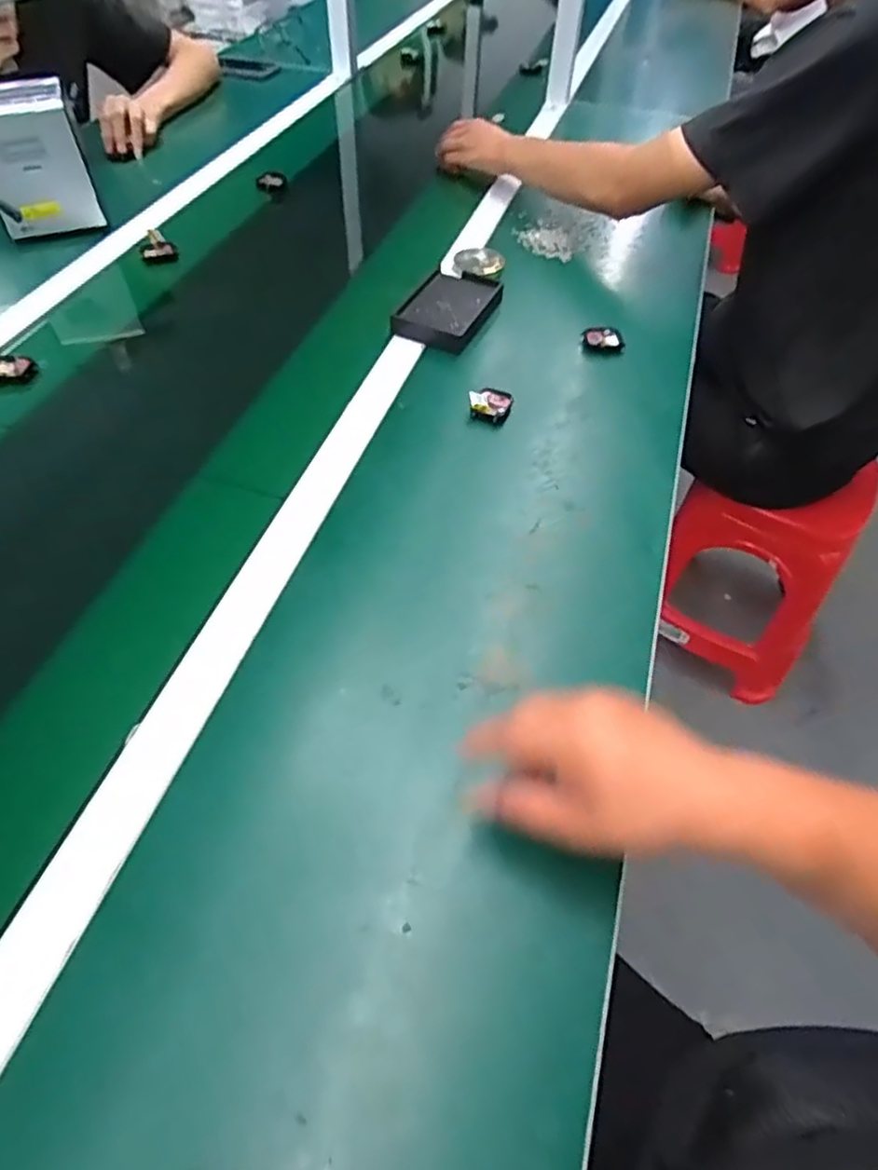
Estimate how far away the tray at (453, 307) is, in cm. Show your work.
Edge pixels: (391, 332), (502, 284)
Actual span ≈ 14.5 cm
Span in pixels = sqrt((502 - 391)^2 + (332 - 284)^2) = 121 px
Focal length ≈ 650 px
Depth = focal length * actual span / span in pixels = 650 * 14.5 / 121 = 77.9 cm
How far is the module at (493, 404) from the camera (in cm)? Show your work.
Edge pixels: (469, 405), (513, 405)
Actual span ≈ 4.6 cm
Span in pixels = 513 - 469 = 44 px
Depth = focal length * actual span / span in pixels = 650 * 4.6 / 44 = 68.0 cm
